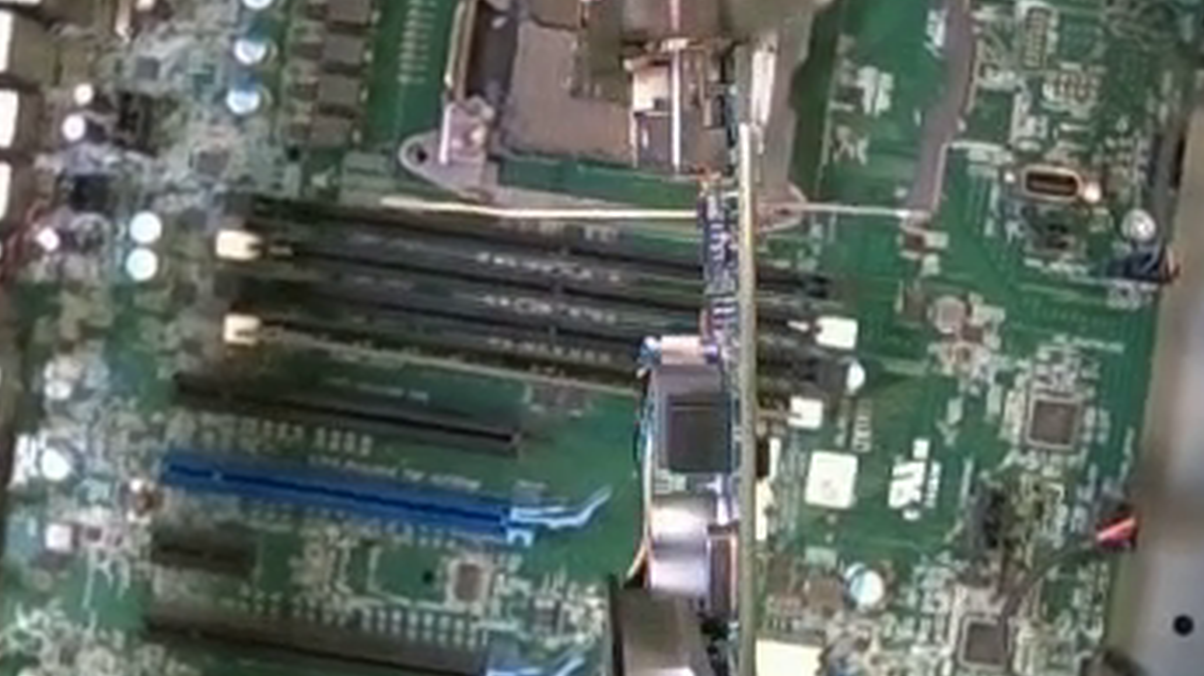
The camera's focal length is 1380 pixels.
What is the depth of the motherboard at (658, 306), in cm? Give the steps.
Actual span ≈ 28.6 cm
Edge pixels: (21, 254), (1148, 347)
Apparent span = √((1148 - 21)² + (347 - 254)²) = 1131 px
Distance = focal length · actual span / apparent span = 1380 · 28.6 / 1131 = 34.9 cm
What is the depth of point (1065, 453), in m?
0.343
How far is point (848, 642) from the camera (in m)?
0.347
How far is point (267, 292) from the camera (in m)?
0.342
